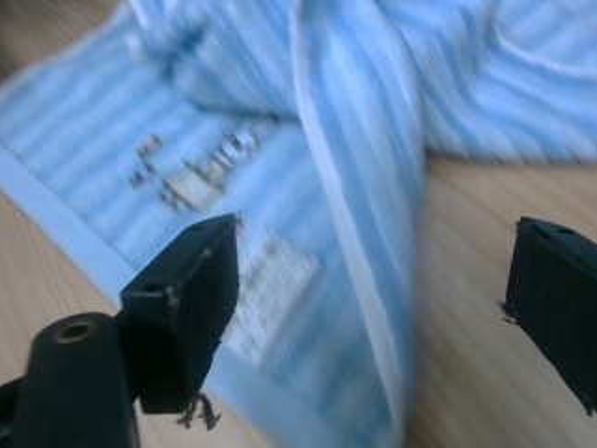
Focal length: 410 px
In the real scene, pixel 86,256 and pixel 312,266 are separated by 93 mm, point to point.
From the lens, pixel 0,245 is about 183 mm away.
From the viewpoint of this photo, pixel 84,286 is 166 mm away.
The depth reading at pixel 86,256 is 173 mm.
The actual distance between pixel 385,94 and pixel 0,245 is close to 173 mm.
